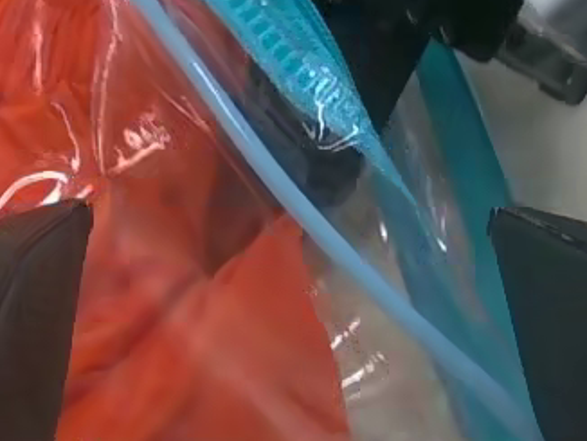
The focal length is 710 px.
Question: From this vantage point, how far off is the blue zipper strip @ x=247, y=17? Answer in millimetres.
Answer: Maybe 120 millimetres.

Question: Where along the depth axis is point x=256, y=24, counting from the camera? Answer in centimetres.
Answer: About 12.0 centimetres from the camera.

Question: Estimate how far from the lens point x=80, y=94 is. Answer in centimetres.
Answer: Somewhere near 16.6 centimetres.

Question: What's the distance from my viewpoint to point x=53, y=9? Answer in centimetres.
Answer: About 16.9 centimetres from the camera.

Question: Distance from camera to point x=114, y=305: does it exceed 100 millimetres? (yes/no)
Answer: yes

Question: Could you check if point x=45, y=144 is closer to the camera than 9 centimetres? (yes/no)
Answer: no

